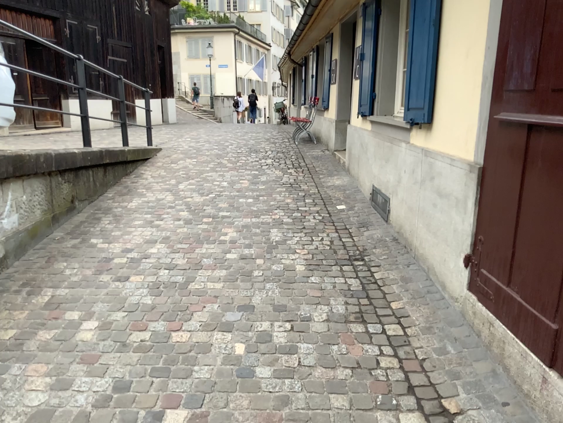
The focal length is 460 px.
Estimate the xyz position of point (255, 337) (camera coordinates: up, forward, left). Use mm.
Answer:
(-700, 2580, 121)

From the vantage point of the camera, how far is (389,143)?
12.9 ft

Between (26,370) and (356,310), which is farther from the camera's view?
(356,310)

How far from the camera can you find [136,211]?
4.78 m

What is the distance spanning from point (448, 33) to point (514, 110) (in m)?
0.94

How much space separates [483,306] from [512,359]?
32 centimetres

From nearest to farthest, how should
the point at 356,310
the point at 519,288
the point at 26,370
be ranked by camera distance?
the point at 519,288, the point at 26,370, the point at 356,310

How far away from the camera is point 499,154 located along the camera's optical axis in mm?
2150

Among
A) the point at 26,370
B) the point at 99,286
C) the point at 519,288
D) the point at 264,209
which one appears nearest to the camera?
the point at 519,288

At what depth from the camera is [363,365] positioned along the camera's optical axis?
2.34 metres

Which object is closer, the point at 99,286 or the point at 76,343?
the point at 76,343

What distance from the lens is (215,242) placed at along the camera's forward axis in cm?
400

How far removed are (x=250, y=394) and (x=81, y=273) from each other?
1.82 m

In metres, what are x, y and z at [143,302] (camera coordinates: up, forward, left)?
(-0.57, 2.94, 0.85)

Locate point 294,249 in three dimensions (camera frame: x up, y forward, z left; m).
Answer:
(-0.31, 3.88, -0.15)

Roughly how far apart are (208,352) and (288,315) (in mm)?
584

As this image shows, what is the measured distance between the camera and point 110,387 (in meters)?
2.15

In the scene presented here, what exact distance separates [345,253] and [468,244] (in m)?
1.39

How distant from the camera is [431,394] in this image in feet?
6.99

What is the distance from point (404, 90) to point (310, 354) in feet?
6.75

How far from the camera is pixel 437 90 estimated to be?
290 centimetres

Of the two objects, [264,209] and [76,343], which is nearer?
[76,343]

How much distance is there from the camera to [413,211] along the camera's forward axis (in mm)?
3346
